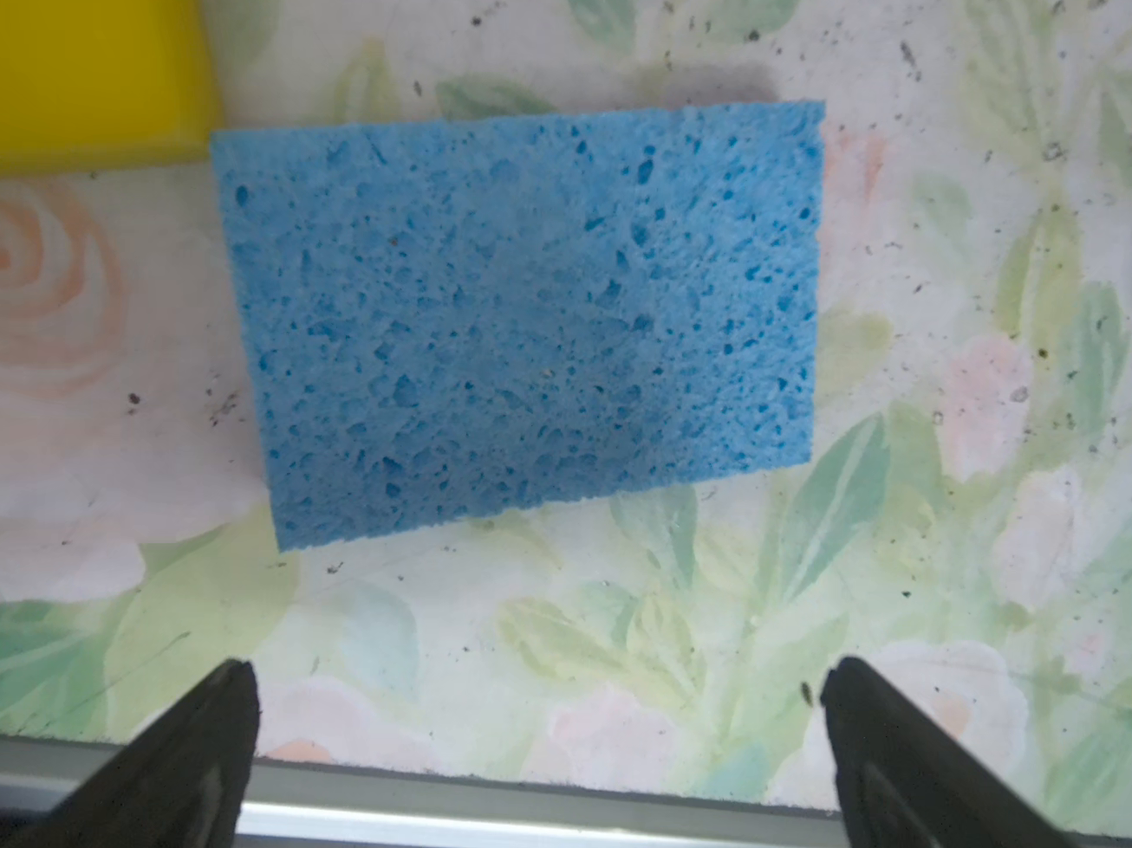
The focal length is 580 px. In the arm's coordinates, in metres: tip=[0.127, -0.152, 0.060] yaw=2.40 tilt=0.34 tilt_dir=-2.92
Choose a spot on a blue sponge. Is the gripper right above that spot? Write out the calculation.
Blue sponge: at (523, 316)
Spot straight below the gripper: (496, 541)
Offset right in the image ≈ 0.005 m
Offset up in the image ≈ 0.054 m
Image right, in the arm's axes = (cos(yaw), sin(yaw)) = (cos(2.40), sin(2.40)) = (-0.737, 0.675)
Image up, in the arm's axes = (-sin(yaw), cos(yaw)) = (-0.675, -0.737)
Move = offset right · image right + offset up · image up = 0.005 · (-0.737, 0.675) + 0.054 · (-0.675, -0.737) = (-0.040, -0.036) m
New position = tip + move = (0.127, -0.152) + (-0.040, -0.036) = (0.087, -0.188) m
Length of the move = √((-0.040)² + (-0.036)²) = 0.054 m
Lined up (within 0.02 m)? 0.054 ≥ 0.02, so no
